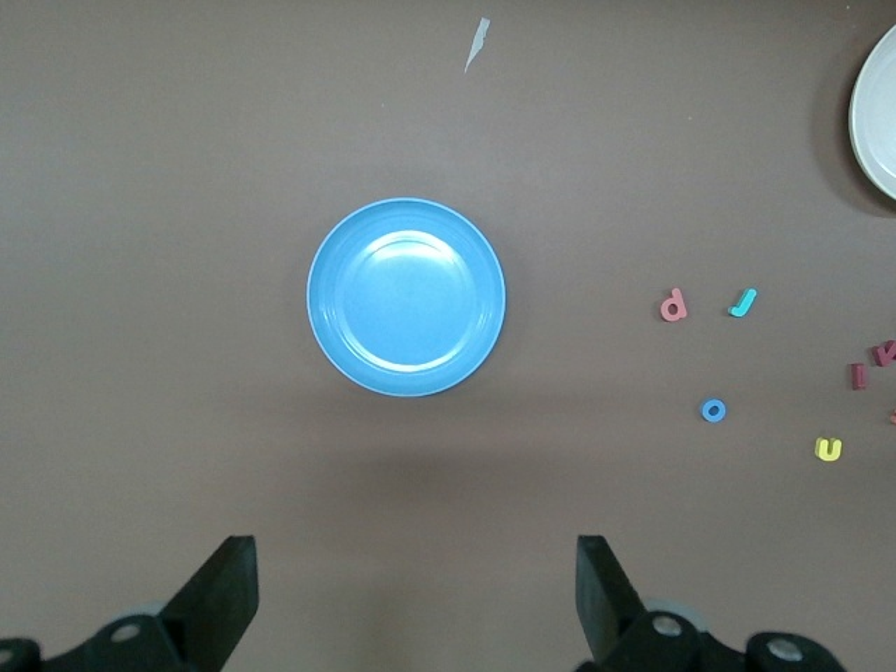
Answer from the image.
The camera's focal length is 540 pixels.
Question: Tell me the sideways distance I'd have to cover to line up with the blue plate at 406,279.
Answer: left by 0.037 meters

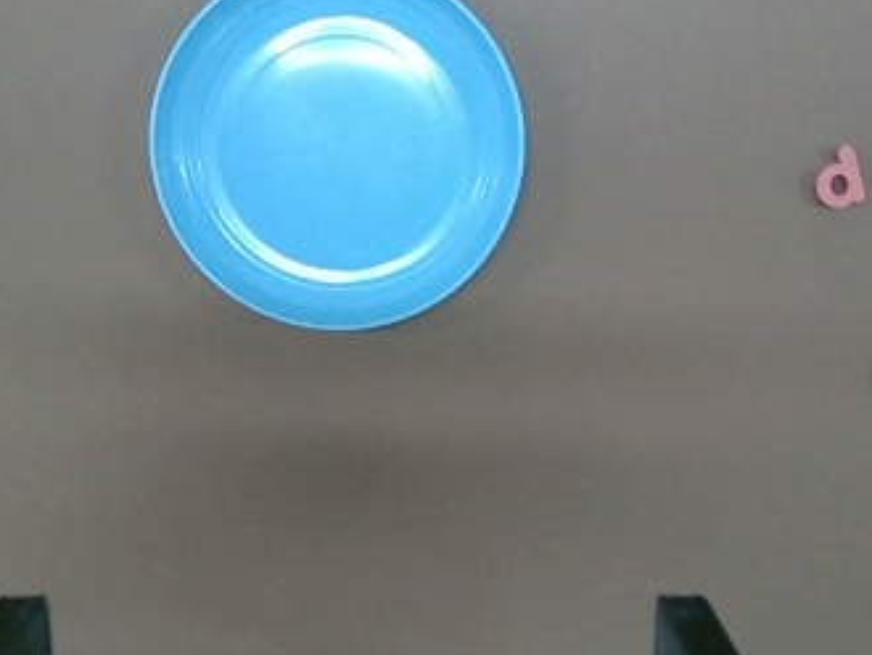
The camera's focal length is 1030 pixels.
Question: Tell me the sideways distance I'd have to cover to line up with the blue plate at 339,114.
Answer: left by 0.034 meters

